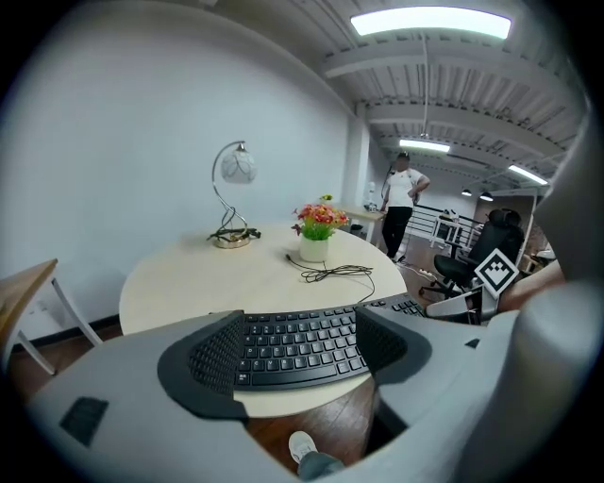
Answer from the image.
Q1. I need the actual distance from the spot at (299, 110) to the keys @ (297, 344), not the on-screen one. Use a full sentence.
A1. A string stretched from the spot at (299, 110) to the keys @ (297, 344) would measure 2.166 m.

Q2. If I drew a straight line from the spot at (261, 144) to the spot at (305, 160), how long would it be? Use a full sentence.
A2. Measured in 3D, the distance from the spot at (261, 144) to the spot at (305, 160) is 0.733 m.

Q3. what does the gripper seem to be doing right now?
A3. gripping or moving a keyboard at the table

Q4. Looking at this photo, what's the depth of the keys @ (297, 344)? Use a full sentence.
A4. From the lens, the keys @ (297, 344) is about 0.199 m away.

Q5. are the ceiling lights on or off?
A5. switched on

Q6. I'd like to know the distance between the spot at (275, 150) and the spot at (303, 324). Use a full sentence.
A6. Between the spot at (275, 150) and the spot at (303, 324), the distance is 1.654 m.

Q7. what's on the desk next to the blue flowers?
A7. the flowers in the pot are actually red and orange with some yellow, not blue, and a curvy metal lamp stands near them.

